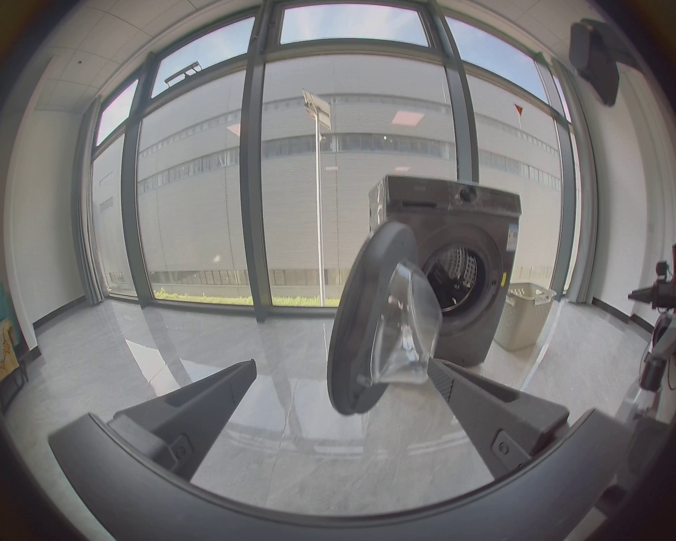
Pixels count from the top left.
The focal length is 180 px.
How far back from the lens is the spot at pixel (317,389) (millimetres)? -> 704 millimetres
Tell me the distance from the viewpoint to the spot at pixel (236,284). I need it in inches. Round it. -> 53 inches
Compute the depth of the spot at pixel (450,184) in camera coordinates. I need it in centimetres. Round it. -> 51 centimetres
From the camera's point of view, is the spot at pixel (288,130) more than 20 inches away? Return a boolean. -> true
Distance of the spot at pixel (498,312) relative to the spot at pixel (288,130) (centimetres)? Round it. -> 158 centimetres
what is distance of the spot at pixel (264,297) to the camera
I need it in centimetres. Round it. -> 127 centimetres
